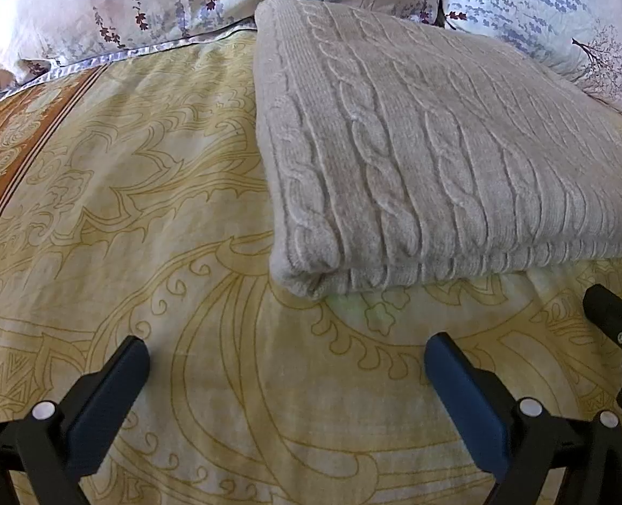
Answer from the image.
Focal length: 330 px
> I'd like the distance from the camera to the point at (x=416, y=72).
That's 126 mm.
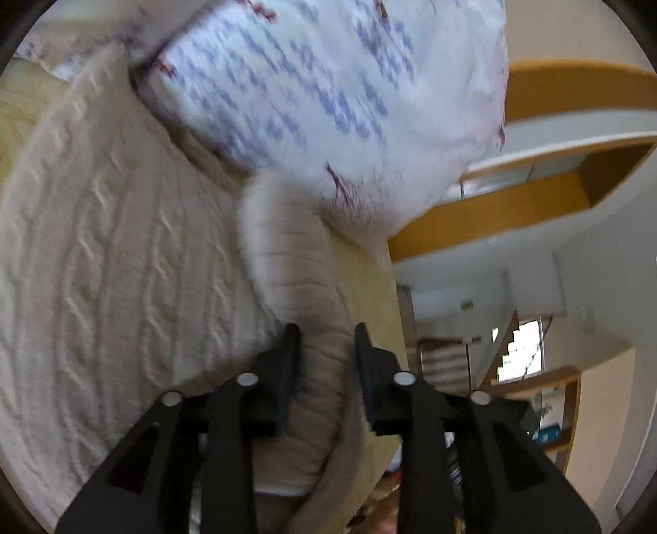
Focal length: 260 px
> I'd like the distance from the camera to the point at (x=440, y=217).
That's 1503 mm.
